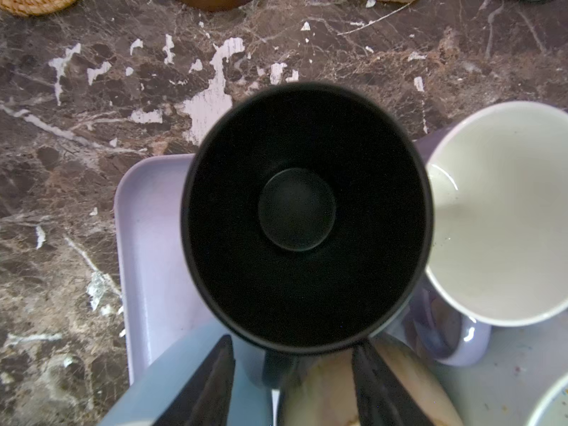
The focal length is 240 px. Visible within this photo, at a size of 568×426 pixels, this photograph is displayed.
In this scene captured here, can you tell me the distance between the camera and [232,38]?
0.182 m

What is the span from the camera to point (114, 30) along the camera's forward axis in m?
0.183

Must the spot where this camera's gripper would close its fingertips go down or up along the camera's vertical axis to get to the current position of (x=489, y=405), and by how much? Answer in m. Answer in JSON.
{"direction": "down", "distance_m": 0.039}

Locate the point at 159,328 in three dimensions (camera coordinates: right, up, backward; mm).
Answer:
(-96, -84, -189)

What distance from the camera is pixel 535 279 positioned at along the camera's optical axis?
107 mm

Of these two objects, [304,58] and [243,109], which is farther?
[304,58]

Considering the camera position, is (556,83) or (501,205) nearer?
(501,205)

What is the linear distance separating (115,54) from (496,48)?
291mm

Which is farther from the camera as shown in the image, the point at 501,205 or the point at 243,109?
the point at 501,205

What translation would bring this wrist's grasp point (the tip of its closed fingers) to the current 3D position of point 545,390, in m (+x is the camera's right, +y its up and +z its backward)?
(0.113, -0.022, -0.007)

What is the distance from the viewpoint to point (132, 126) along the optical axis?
0.610 ft

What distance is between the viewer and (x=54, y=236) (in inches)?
7.51

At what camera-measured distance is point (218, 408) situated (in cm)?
7.6

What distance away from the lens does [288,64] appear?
0.596ft

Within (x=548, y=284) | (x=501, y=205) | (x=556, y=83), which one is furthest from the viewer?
(x=556, y=83)

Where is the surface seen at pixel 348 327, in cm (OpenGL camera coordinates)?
(2.4, -3.9, -8.7)

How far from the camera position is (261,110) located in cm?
8.6

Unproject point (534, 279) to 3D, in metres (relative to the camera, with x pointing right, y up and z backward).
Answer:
(0.116, -0.029, -0.107)

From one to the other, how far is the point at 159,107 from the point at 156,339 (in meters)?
0.167

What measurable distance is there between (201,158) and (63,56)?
0.198 meters

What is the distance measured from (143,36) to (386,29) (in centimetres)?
18.3

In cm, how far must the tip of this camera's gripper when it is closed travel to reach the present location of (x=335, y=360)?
4.9

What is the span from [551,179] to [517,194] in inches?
0.67

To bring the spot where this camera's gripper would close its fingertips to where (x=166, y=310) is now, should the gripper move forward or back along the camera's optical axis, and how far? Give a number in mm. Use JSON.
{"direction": "forward", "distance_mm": 94}

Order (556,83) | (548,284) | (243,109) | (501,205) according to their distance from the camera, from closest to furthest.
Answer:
(243,109)
(548,284)
(501,205)
(556,83)

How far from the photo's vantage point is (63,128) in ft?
0.614

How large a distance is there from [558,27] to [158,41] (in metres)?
0.305
